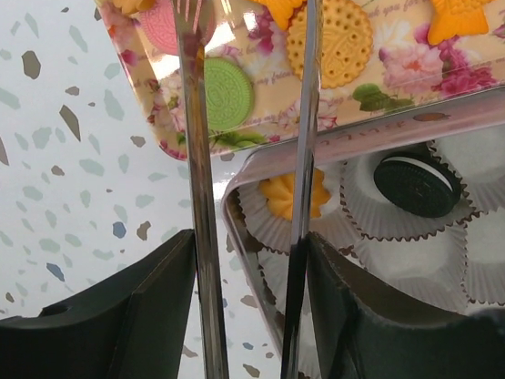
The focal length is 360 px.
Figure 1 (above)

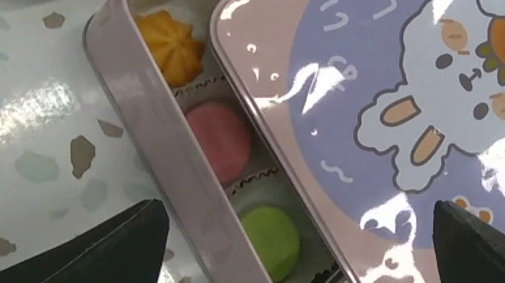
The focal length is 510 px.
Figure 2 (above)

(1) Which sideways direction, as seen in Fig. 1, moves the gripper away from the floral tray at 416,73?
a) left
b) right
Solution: a
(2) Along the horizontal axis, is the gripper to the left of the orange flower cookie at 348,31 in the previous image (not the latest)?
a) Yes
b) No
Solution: a
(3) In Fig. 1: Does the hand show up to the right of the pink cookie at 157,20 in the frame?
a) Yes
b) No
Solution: a
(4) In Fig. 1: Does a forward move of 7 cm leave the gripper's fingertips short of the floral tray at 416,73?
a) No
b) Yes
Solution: b
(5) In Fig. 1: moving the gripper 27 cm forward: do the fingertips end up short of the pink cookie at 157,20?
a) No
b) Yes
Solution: a
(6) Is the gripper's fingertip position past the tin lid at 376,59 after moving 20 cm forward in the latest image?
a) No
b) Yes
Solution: b
